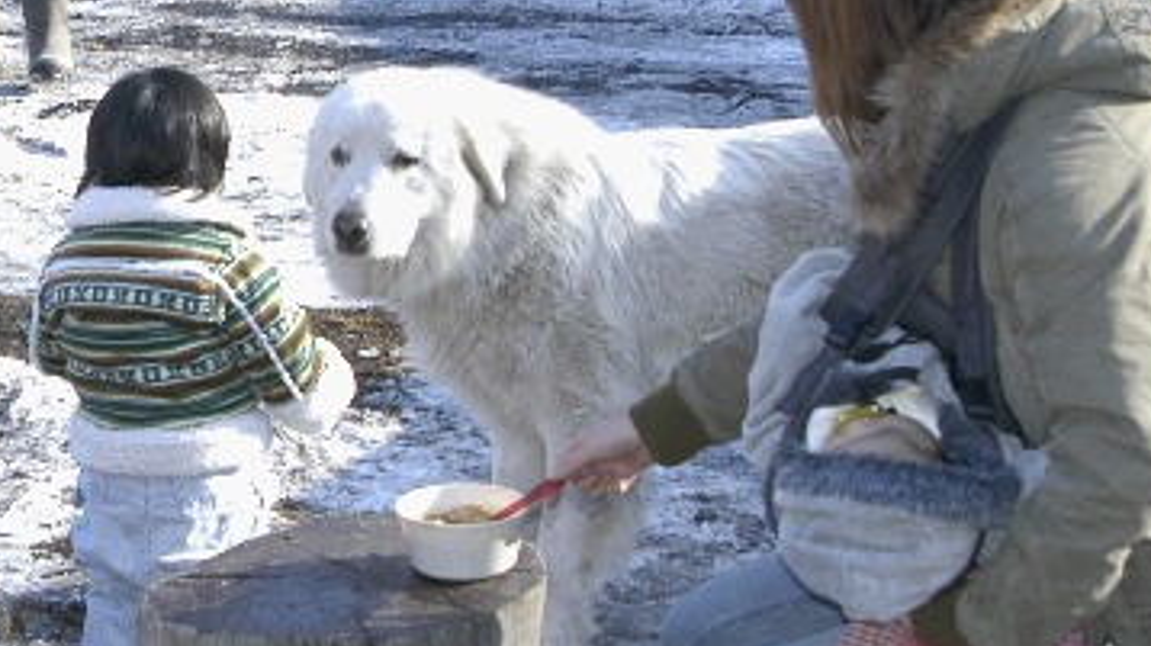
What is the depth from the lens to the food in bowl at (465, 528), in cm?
334.0
